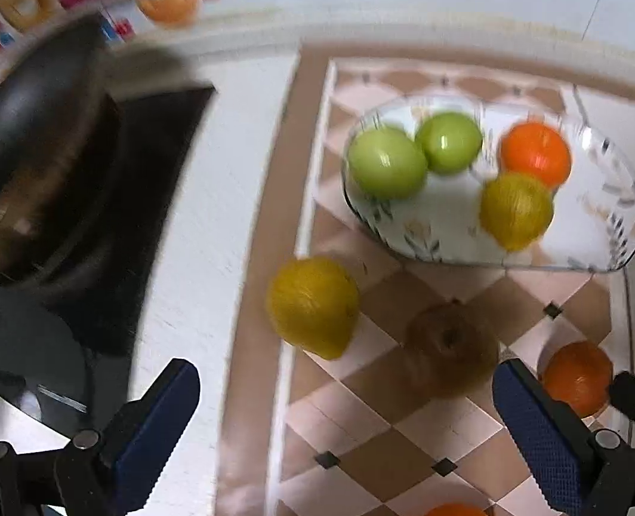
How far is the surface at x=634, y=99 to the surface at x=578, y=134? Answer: 0.180 metres.
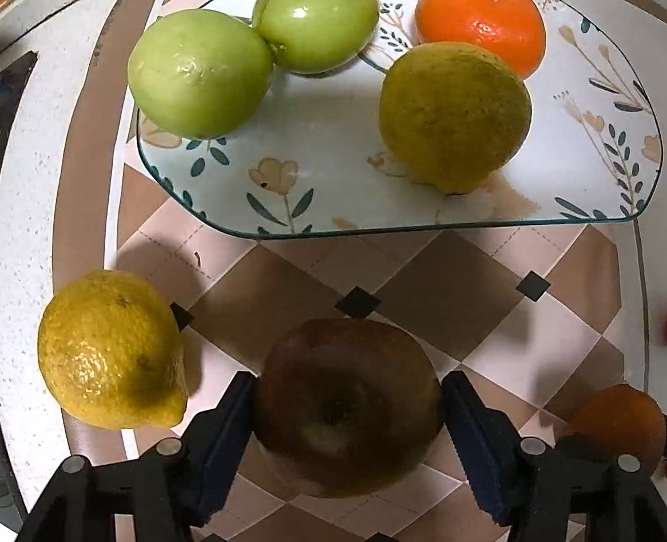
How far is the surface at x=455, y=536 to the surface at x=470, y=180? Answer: 0.166 metres.
